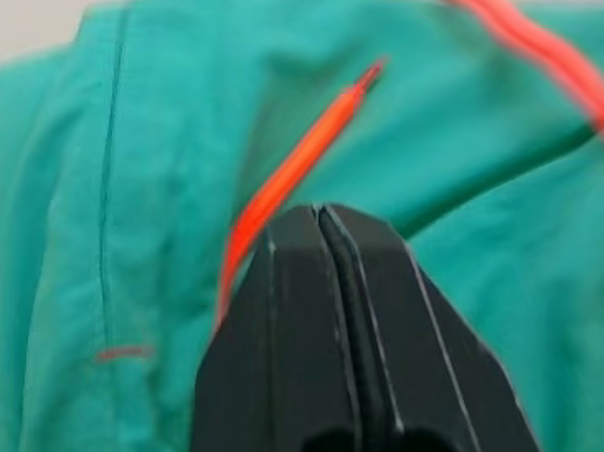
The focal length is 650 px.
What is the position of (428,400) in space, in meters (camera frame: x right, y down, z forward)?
(0.011, 0.016, 0.062)

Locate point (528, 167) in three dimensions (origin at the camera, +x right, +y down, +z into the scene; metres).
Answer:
(0.042, -0.011, 0.125)

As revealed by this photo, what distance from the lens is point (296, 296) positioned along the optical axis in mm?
70

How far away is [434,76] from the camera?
0.14 meters

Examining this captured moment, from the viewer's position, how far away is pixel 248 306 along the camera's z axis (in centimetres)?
7.1

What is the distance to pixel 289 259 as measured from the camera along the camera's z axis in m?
0.07

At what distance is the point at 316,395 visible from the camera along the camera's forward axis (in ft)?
0.20

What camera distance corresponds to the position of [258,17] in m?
0.14

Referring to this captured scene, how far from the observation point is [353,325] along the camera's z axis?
0.224ft

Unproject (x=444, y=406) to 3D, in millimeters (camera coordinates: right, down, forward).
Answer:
(13, 16, 62)

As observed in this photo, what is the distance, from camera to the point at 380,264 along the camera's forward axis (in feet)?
0.24

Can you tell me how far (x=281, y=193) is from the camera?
120 mm
